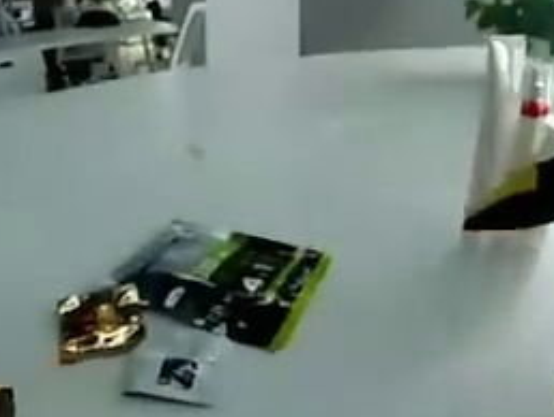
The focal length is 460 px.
Operator: Range to the point at (200, 48) (m)?
Robot: 2.79
Operator: I want to know how far the point at (333, 407) is from the camera. Give it in m.
Robot: 0.25
Operator: Which is the more faraway one, the point at (121, 69) or the point at (222, 78)?
Robot: point at (121, 69)
Operator: Tell me whether the point at (445, 1) is closer to the camera than the point at (37, 280). Answer yes or no.
Robot: no
Operator: What depth does the camera see the point at (74, 7) at (m)?
Robot: 3.33
Operator: Estimate the real-world distance between the point at (222, 78) and the point at (121, 69). Give it in m.
Robot: 3.11
